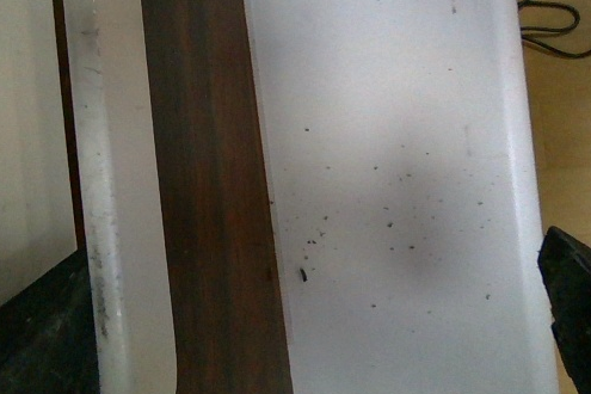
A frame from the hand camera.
Prompt: Give the lateral move that would center the gripper on the brown strip at (199, 157). Tell me briefly.
Response: 0.048 m to the left, more or less.

Prompt: How should I move, left or right, to get my gripper in line with the handle at (121, 157)? Tell me briefly.
Response: Easy: left.

Prompt: Quick one: in the hand's frame, is the handle at (121, 157) up or down from the tool line, and how far? Tell me briefly.
Response: Go 0.024 m up.

Prompt: At what distance from the camera does the handle at (121, 157) appear? Tell me briefly.
Response: I'd estimate 0.084 m.

Prompt: Distance the end effector must still advance to come level with the brown strip at (199, 157)? Tell me briefly.
Response: 0.085 m ahead.

